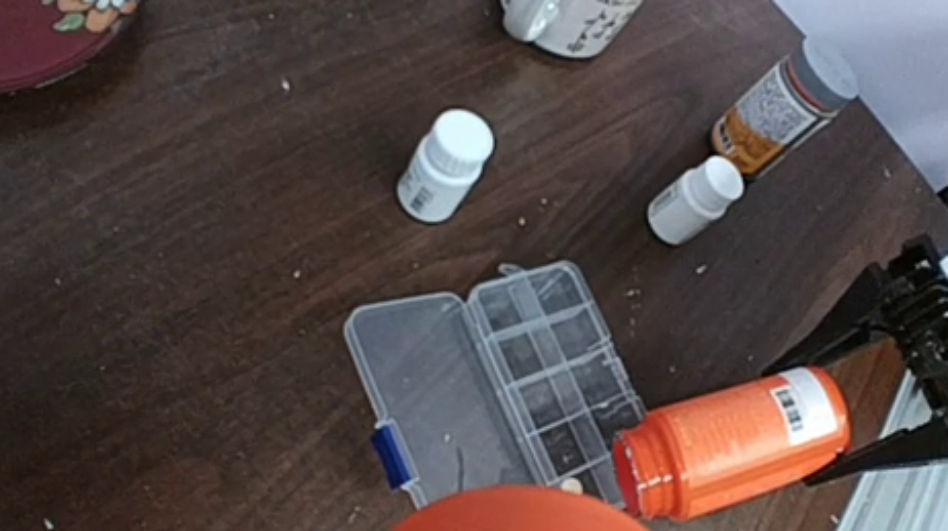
| range to the small white bottle @ (448, 167) | 0.321 m |
| gripper opening for the small white bottle @ (448, 167) | 0.033 m |
